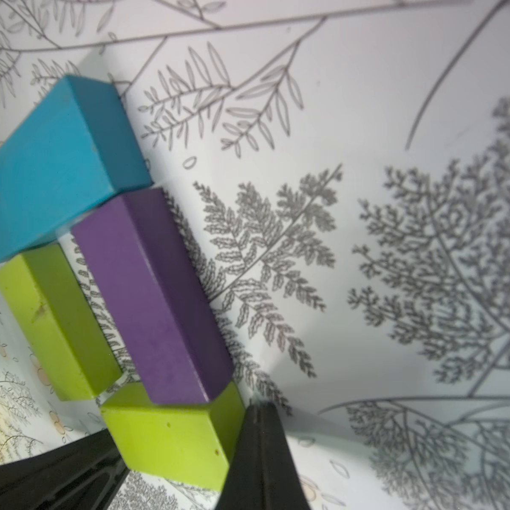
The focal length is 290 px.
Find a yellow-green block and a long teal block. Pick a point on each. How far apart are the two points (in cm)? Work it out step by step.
Yellow-green block: at (36, 280), depth ~ 10.7 cm
Long teal block: at (70, 160), depth ~ 7.8 cm
Difference across the image ~ 4.6 cm
Depth difference = 10.7 - 7.8 = 2.9 cm
Total distance = sqrt(difference across the image**2 + depth difference**2) = sqrt(4.6**2 + 2.9**2) = 5.4 cm
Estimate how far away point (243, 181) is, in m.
0.074
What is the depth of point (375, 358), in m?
0.073
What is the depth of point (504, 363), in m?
0.061
